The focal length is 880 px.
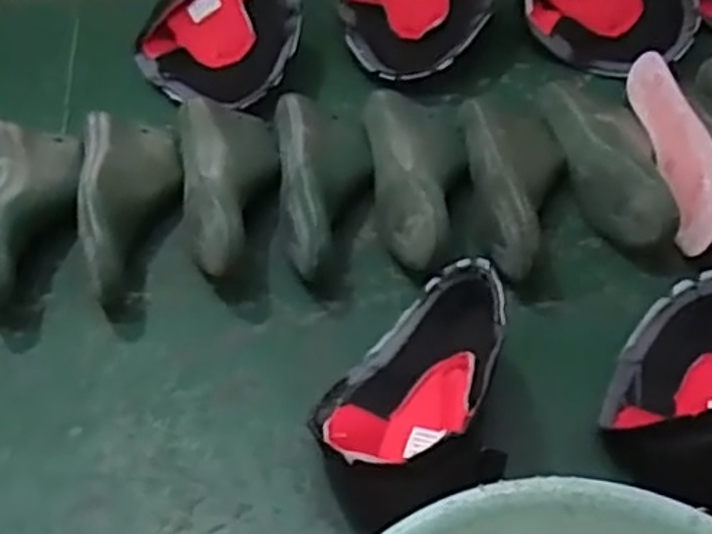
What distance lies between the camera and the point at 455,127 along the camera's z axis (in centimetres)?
85.1

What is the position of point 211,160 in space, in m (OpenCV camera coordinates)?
(-0.129, -0.096, 0.789)

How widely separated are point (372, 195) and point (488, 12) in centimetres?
25.5

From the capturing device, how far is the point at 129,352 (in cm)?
71.7

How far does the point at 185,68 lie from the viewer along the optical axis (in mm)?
940

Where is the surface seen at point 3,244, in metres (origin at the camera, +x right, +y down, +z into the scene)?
(-0.283, -0.018, 0.719)

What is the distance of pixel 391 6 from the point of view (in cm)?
96.7

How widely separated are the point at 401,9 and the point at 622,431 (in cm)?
54.0

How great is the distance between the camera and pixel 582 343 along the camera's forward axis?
0.71 m

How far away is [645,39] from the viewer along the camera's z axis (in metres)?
0.94

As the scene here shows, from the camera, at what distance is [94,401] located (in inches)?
26.97

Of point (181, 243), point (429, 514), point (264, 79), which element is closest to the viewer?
point (429, 514)

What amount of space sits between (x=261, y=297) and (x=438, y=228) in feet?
0.53

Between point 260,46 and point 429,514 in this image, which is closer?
point 429,514

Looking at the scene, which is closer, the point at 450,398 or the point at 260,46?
the point at 450,398

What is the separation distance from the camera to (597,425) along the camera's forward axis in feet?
2.18

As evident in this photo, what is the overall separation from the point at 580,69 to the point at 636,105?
0.11 metres

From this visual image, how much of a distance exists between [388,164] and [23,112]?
42.4cm

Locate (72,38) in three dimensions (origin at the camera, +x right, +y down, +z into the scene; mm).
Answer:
(-315, -255, 992)

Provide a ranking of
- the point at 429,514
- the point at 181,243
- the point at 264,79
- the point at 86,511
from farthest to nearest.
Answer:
the point at 264,79 → the point at 181,243 → the point at 86,511 → the point at 429,514

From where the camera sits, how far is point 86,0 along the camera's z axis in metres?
1.01

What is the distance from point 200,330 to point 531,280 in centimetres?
27.9

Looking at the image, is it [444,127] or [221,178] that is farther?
[444,127]
